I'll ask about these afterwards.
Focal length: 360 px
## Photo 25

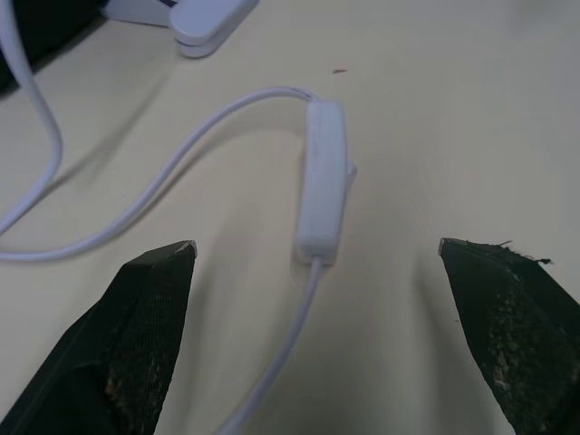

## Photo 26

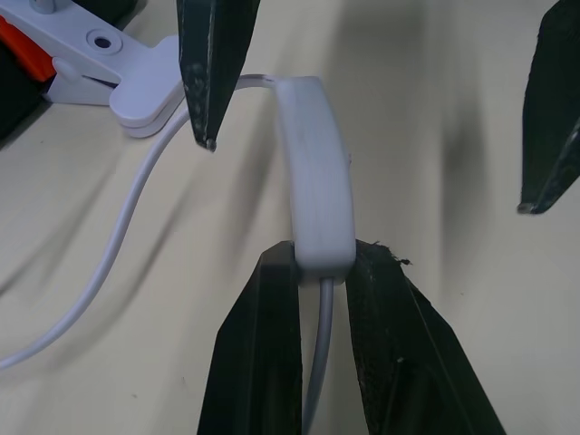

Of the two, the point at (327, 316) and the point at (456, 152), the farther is the point at (456, 152).
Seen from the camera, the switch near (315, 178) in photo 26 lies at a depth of 3.3 inches.
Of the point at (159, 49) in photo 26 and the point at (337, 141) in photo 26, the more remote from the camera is the point at (159, 49) in photo 26.
